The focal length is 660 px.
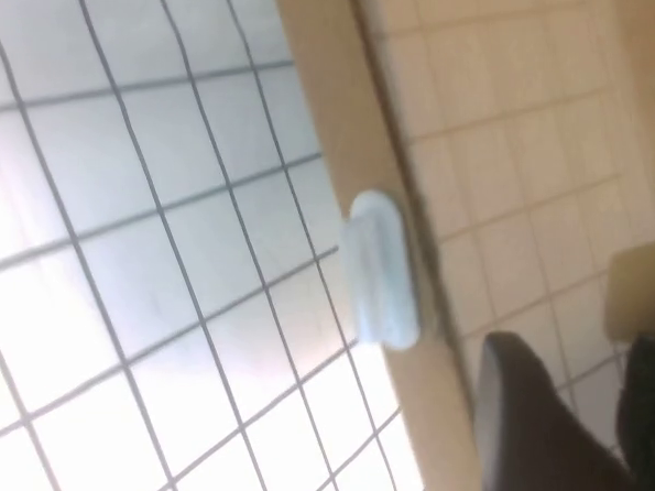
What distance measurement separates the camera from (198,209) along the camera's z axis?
29.4 centimetres

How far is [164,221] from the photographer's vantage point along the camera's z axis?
0.915 ft

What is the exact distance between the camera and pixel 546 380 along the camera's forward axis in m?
0.088

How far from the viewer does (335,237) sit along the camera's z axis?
1.182ft

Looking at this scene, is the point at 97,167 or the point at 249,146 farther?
the point at 249,146

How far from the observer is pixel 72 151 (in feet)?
0.834

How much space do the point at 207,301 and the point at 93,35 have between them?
0.118m

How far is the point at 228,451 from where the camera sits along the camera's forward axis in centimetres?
28.1

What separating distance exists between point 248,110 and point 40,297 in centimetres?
14.1

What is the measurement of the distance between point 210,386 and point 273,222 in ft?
0.288

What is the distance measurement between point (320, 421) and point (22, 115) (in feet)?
0.624

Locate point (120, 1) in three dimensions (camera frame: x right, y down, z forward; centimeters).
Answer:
(-8.7, -10.3, 28.4)

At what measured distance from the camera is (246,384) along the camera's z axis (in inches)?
11.65

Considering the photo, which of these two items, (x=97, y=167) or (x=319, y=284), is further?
(x=319, y=284)

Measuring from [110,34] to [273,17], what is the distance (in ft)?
0.344

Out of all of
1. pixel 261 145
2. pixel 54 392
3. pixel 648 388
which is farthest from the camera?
pixel 261 145

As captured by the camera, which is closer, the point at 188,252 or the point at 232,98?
the point at 188,252

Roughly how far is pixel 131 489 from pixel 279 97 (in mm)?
201

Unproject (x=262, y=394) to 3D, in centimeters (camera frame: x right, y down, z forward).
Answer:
(-3.0, 6.8, 30.2)

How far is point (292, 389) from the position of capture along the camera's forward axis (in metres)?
0.316

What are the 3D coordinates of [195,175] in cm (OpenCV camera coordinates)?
(-5.9, -3.1, 29.6)

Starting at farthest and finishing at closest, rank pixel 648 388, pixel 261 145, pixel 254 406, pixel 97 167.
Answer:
1. pixel 261 145
2. pixel 254 406
3. pixel 97 167
4. pixel 648 388

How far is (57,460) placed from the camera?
0.228m
